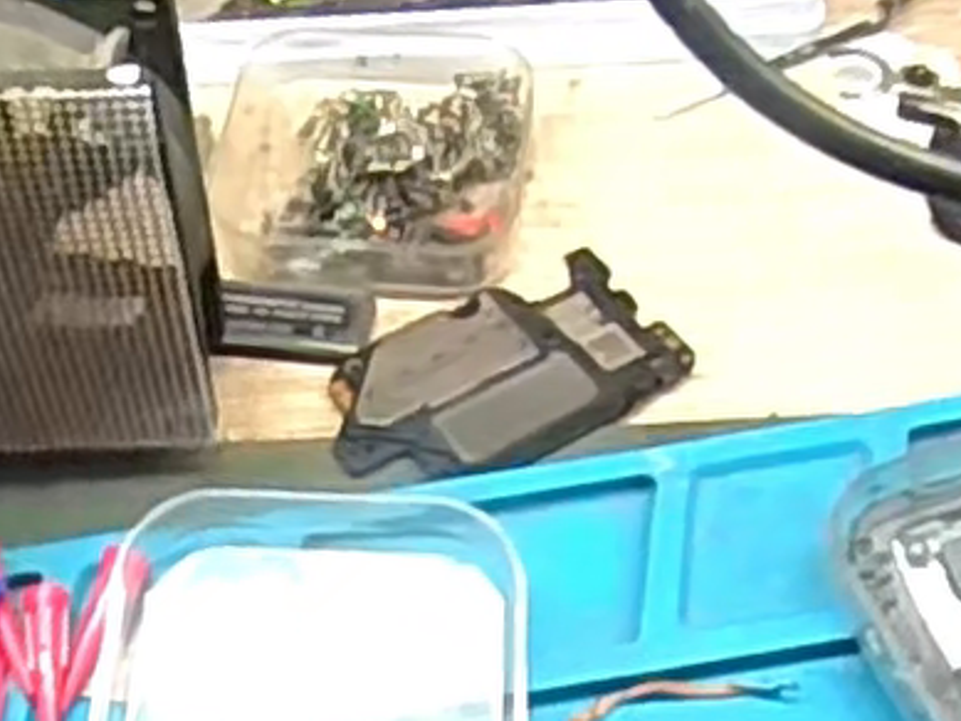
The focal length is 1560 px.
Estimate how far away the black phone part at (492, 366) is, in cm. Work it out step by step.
Opposite edges: (340, 467), (662, 322)
Real size ≈ 6.5 cm
Apparent size = √((662 - 340)² + (467 - 322)²) = 353 px
Depth = focal length × real size / apparent size = 1560 × 6.5 / 353 = 28.7 cm
